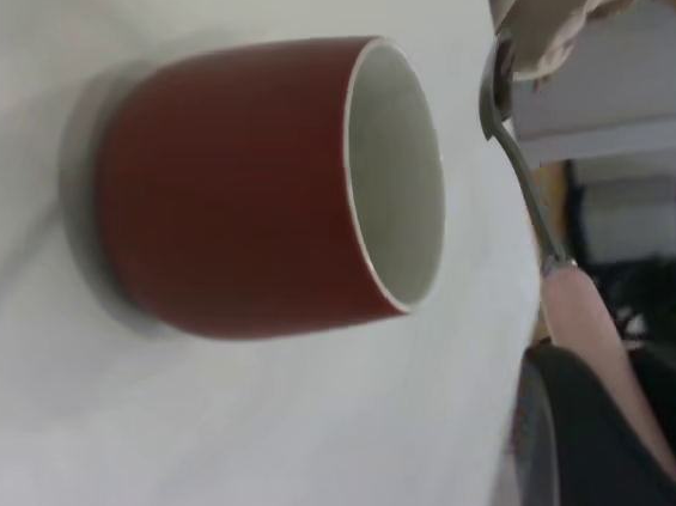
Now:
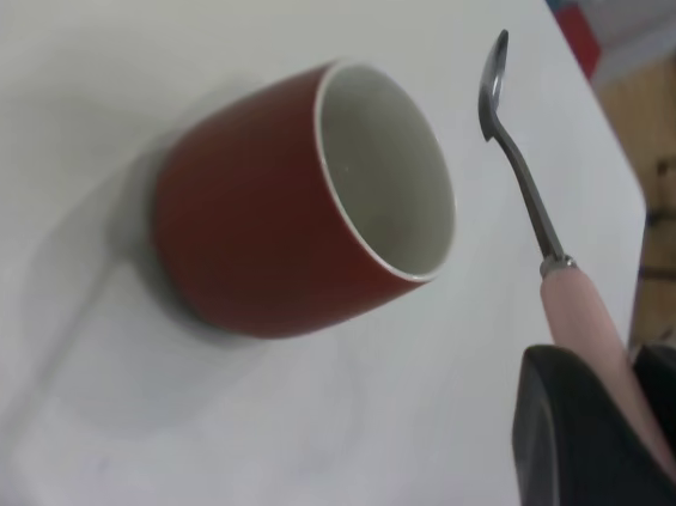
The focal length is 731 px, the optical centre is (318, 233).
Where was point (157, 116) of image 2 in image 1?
[130, 41]
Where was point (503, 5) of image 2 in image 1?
[478, 46]
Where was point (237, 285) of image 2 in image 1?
[191, 265]
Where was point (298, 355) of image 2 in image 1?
[220, 361]
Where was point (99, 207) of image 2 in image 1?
[38, 127]
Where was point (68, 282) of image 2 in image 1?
out of view
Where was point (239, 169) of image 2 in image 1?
[233, 126]
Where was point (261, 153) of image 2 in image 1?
[266, 115]
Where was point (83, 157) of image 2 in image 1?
[33, 60]
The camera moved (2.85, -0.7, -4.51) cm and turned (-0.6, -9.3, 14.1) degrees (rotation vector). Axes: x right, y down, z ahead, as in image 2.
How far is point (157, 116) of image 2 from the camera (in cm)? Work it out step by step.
Same point in image 1: (130, 41)
Lens distortion: small
Corrected for the turn = (130, 41) rotated by (0.6, 9.3, -14.1) degrees = (211, 75)
Disparity in x = 211 - 157 = 54 px
Pixels from centre = 211 - 318 = -107 px
Depth = (focal length * move right - pixels from centre * move ahead) / disparity = (731 * 2.85 - (-107) * (-4.51)) / 54 = (2083.35 - 482.57) / 54 = 1600.78 / 54 = 29.6 cm
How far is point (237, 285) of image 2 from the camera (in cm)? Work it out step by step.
Same point in image 1: (191, 265)
Lens distortion: small
Corrected for the turn = (191, 265) rotated by (0.6, 9.3, -14.1) degrees = (320, 272)
Disparity in x = 320 - 237 = 83 px
Pixels from centre = 320 - 318 = 2 px
Depth = (focal length * move right - pixels from centre * move ahead) / disparity = (731 * 2.85 - 2 * (-4.51)) / 83 = (2083.35 - (-9.02)) / 83 = 2092.37 / 83 = 25.2 cm
